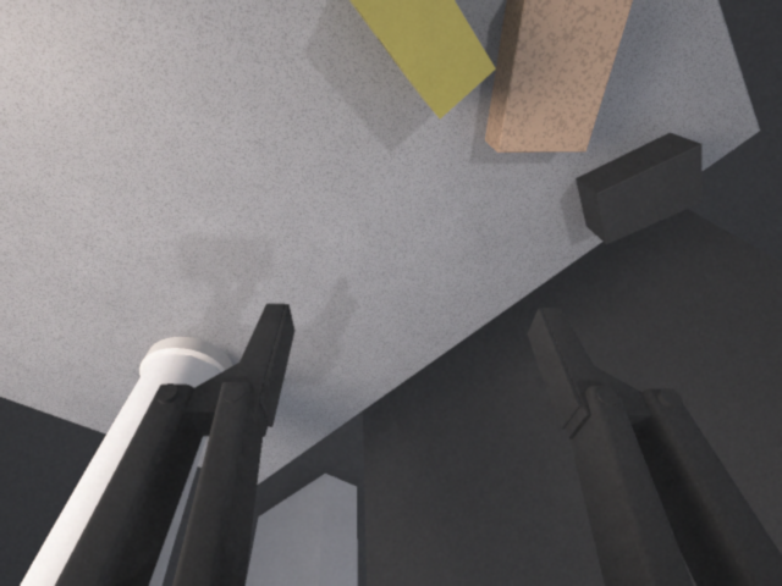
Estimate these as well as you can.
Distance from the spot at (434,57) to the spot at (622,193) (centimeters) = 19.4
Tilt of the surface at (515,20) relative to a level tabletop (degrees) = 89
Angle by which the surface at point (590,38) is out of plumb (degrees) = 90
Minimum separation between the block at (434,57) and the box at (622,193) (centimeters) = 14.1
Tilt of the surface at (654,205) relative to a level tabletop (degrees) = 0
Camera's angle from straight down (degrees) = 36
